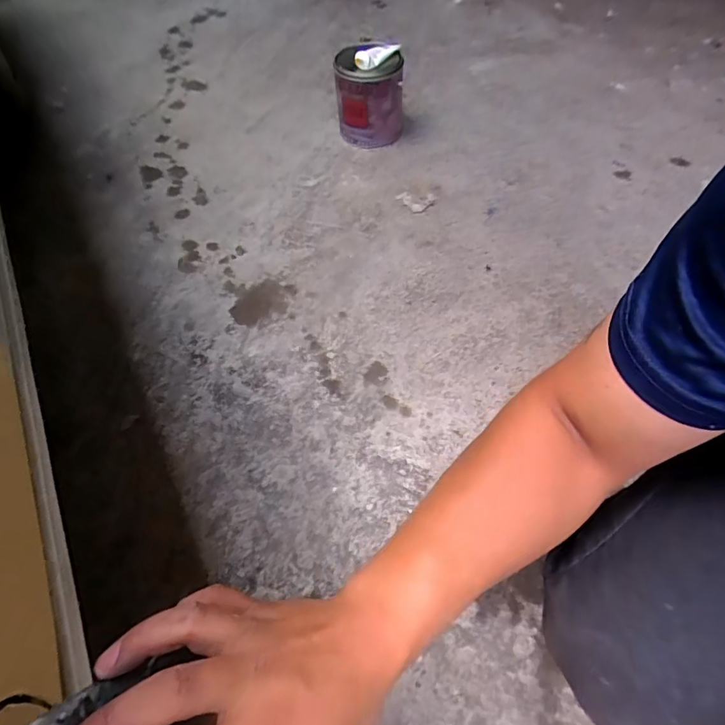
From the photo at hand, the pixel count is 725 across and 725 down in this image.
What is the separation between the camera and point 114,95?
4.071 feet

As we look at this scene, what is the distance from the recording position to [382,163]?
1.007 m

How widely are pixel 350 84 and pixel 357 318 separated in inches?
21.70

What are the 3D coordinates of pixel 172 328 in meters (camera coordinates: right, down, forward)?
(-0.352, -0.063, 0.809)

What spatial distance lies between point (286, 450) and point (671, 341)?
548 mm

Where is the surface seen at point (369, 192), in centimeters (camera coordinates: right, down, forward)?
(1.6, -37.2, 95.9)

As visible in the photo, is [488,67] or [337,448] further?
[488,67]

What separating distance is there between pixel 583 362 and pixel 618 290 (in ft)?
2.085

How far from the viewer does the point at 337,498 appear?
0.639m

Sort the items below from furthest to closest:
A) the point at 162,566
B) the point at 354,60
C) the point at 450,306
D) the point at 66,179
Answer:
1. the point at 66,179
2. the point at 354,60
3. the point at 450,306
4. the point at 162,566

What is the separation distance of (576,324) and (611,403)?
564 millimetres

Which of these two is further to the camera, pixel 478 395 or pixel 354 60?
pixel 354 60

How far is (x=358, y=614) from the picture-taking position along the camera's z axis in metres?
0.259

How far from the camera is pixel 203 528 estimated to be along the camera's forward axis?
0.628m

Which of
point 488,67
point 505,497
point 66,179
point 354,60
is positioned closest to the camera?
point 505,497

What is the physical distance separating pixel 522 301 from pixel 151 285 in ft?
2.384

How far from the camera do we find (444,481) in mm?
319

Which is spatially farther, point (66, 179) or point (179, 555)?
point (66, 179)

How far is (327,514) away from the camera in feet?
2.059

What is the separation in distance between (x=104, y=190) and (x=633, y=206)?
1.211 metres

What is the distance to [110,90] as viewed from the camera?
125.1 cm

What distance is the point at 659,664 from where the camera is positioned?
27.6 cm

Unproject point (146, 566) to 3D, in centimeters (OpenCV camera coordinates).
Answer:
(-30.2, 28.5, 61.0)
